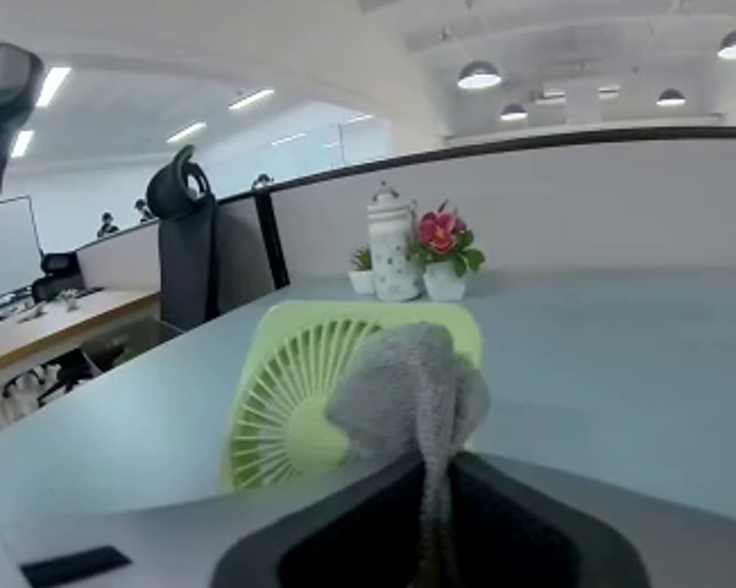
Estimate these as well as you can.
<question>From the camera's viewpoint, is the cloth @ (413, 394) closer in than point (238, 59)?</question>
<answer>Yes</answer>
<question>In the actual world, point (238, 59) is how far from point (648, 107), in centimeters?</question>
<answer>583.7 cm</answer>
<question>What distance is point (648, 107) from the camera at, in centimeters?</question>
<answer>387.1 cm</answer>
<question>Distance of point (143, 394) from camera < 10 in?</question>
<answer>No</answer>
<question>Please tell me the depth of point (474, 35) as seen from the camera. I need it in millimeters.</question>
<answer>4059 mm</answer>
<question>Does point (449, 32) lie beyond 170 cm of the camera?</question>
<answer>Yes</answer>
